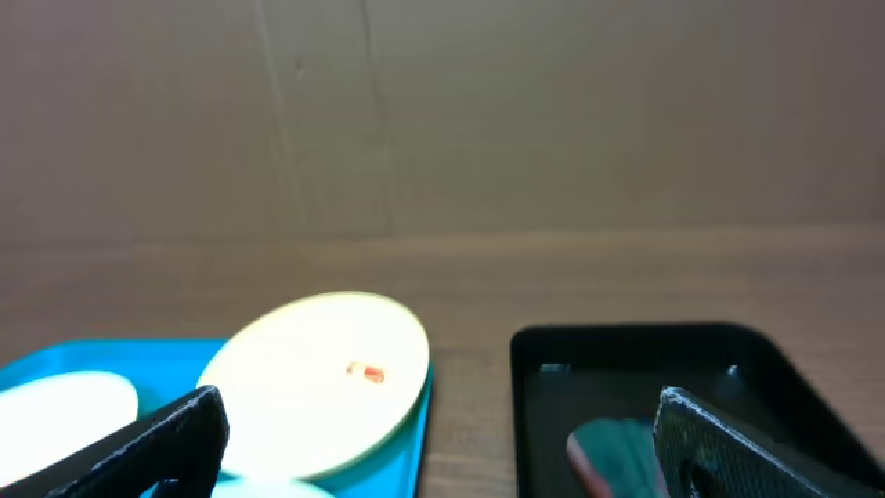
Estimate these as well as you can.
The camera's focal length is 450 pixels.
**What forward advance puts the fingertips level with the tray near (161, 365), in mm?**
267 mm.

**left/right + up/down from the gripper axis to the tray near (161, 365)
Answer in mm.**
268 mm left, then 210 mm down.

